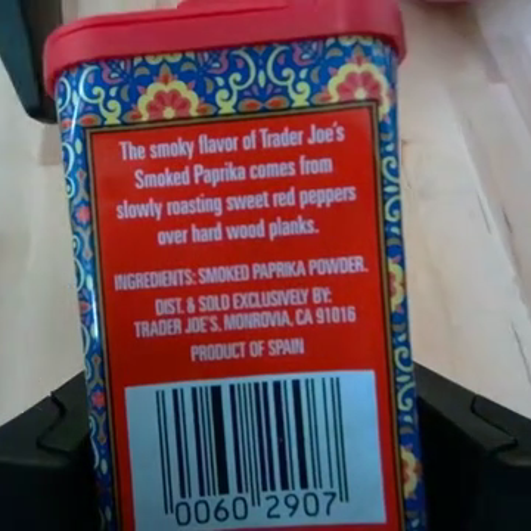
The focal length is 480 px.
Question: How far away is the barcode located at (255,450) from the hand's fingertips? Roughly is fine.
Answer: 5 cm, roughly.

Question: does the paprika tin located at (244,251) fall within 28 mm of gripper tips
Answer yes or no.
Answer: No.

